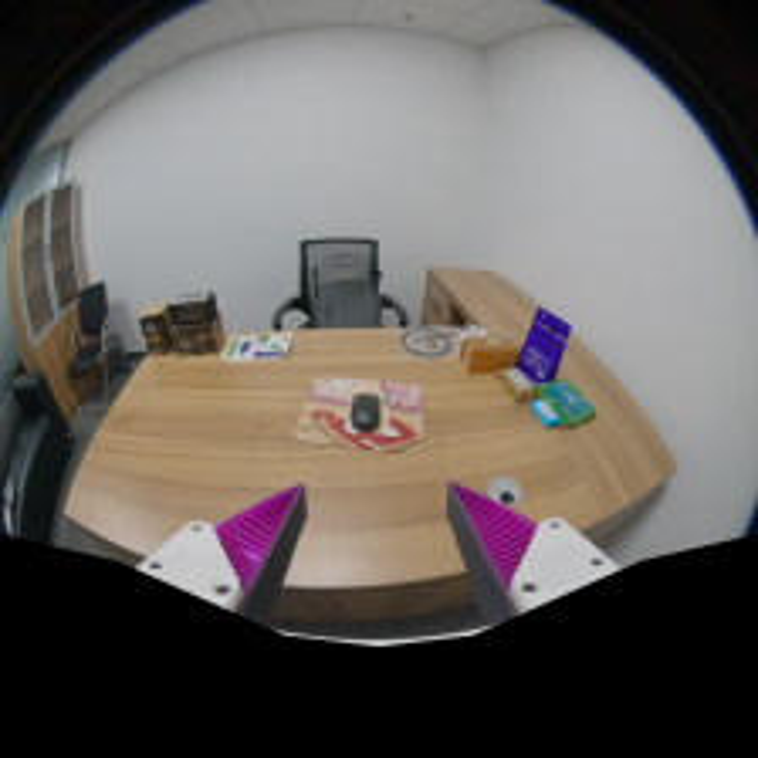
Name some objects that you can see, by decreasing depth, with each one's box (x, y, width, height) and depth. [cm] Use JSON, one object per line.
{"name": "black mesh office chair", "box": [271, 237, 138, 91], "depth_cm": 140.5}
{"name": "white and green booklet", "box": [223, 332, 68, 30], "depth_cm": 83.2}
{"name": "small brown box", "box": [460, 335, 58, 37], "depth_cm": 73.9}
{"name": "black and brown box", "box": [169, 311, 54, 44], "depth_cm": 72.8}
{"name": "purple package", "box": [518, 308, 54, 74], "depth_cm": 72.0}
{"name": "black and brown box", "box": [139, 305, 34, 50], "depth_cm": 71.1}
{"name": "small brown box", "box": [497, 369, 41, 34], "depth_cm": 70.8}
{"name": "black and brown box", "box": [169, 291, 48, 34], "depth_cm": 68.6}
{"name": "green snack bag", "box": [538, 379, 58, 47], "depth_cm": 66.1}
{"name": "red and beige mouse pad", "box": [294, 376, 129, 74], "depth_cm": 64.8}
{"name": "blue packet", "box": [531, 399, 31, 27], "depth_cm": 64.6}
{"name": "black computer mouse", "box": [352, 393, 27, 40], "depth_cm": 60.6}

